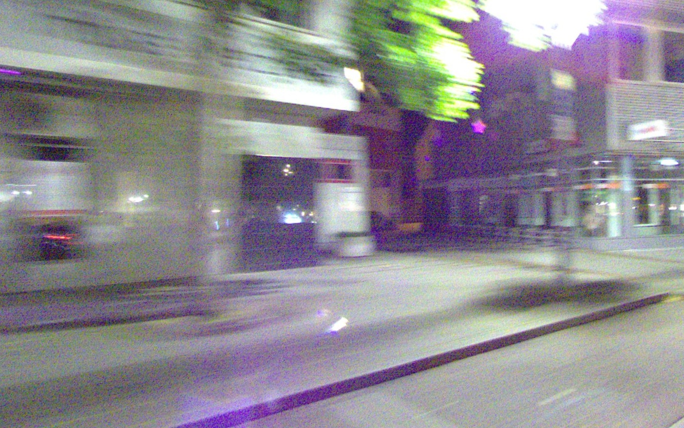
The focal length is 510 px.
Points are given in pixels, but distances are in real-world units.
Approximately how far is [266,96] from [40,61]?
353cm

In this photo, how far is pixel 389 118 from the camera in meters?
39.5

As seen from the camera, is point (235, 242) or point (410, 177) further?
point (410, 177)

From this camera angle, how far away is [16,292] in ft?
27.4

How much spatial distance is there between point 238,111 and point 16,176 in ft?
12.7

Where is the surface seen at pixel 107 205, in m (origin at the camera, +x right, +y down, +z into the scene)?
(-3.97, -0.15, 9.18)

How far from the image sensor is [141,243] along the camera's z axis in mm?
9498

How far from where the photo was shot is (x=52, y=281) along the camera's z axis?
28.6 feet

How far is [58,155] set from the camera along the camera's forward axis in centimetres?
864

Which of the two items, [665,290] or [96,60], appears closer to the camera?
[665,290]

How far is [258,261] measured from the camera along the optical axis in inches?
414

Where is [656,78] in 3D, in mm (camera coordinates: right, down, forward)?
(9351, -3881, 14190)

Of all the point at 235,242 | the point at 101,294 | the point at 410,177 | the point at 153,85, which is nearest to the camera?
the point at 101,294

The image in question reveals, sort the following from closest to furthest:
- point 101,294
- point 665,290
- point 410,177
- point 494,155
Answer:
point 665,290 < point 101,294 < point 494,155 < point 410,177

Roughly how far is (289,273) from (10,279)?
437 cm

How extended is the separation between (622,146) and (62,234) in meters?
13.4

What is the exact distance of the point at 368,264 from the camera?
452 inches

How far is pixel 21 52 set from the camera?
7624mm

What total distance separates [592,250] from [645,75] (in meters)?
5.31

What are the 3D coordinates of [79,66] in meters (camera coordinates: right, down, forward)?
(-3.89, -2.14, 8.02)

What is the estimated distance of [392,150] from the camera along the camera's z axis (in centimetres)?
3970

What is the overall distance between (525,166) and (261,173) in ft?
43.1

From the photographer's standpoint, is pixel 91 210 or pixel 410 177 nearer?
pixel 91 210
